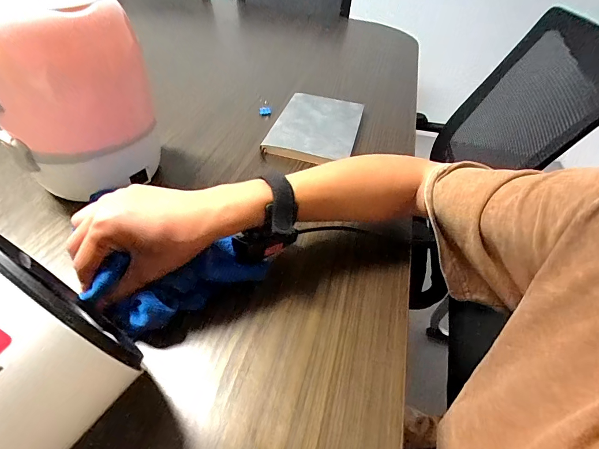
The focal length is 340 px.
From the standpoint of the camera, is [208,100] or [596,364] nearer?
[596,364]

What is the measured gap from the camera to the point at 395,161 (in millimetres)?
390

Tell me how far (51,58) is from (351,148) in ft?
1.359

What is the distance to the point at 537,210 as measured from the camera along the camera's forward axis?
255 mm

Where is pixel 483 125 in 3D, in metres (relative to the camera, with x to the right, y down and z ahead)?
(0.490, -0.263, 0.906)

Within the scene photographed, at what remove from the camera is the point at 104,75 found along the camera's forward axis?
1.229 ft

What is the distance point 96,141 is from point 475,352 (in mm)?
1280

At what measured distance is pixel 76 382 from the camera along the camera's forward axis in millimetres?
191

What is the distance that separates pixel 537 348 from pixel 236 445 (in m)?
0.242

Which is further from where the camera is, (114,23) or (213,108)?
(213,108)

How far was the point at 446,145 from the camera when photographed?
100.5 centimetres

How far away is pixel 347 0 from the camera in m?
1.423

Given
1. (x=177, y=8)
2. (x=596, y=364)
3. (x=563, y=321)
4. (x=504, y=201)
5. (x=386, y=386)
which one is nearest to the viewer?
(x=596, y=364)

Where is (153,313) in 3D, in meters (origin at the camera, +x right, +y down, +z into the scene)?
(-0.131, 0.080, 0.305)

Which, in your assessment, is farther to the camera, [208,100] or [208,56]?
[208,100]

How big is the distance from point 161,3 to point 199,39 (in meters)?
0.203

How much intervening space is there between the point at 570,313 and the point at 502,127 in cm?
80.2

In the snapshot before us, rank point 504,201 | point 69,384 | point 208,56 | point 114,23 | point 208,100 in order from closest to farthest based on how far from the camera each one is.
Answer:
point 69,384, point 504,201, point 114,23, point 208,56, point 208,100

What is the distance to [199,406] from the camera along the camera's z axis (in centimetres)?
29.1

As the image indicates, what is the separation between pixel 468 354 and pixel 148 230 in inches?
49.12

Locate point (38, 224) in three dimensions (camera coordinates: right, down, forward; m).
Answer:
(-0.320, 0.000, 0.417)

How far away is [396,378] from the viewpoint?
322 millimetres

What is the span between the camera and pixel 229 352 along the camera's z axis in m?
0.325
